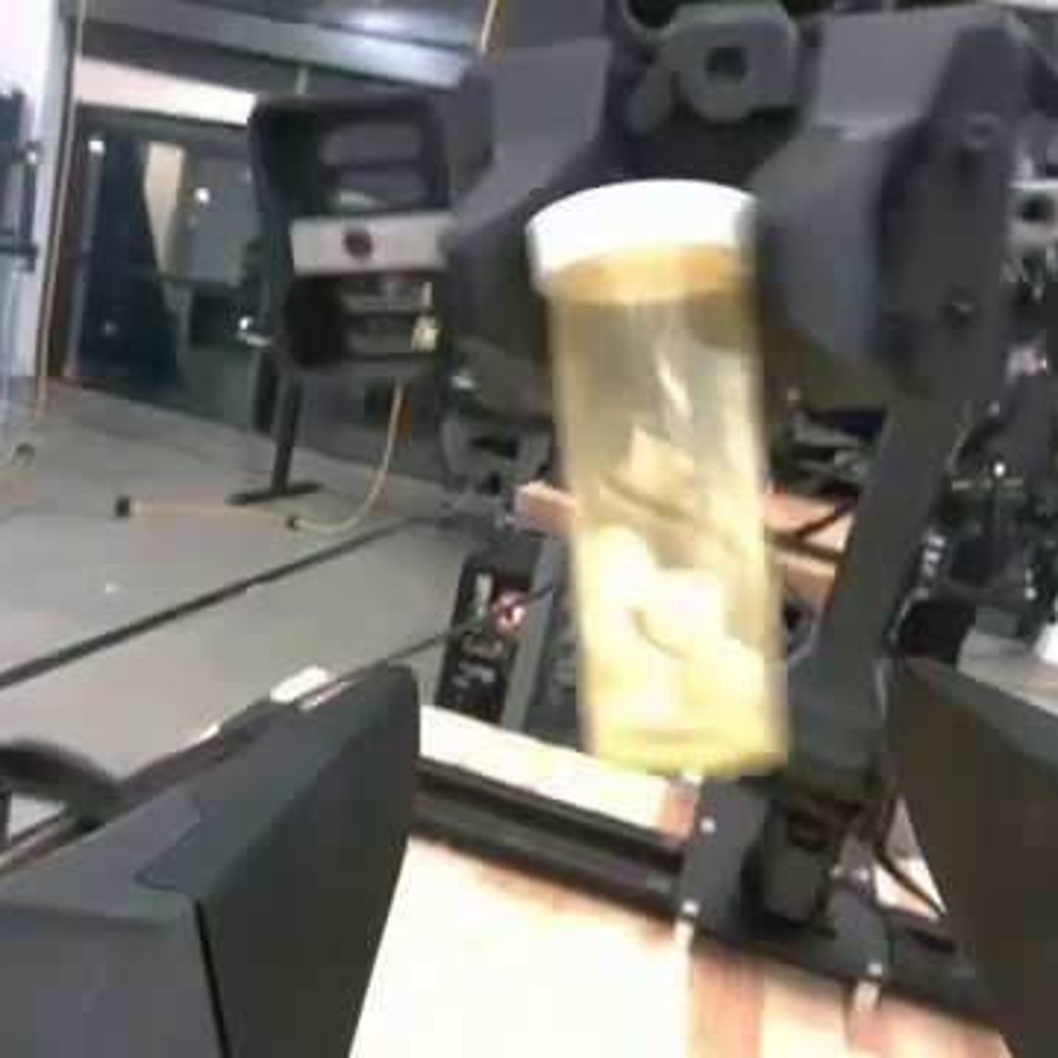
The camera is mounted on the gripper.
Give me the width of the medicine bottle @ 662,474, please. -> Around 2.2 cm
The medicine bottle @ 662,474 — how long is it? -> Around 6.7 cm
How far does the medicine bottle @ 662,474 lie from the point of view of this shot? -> Around 10.4 cm
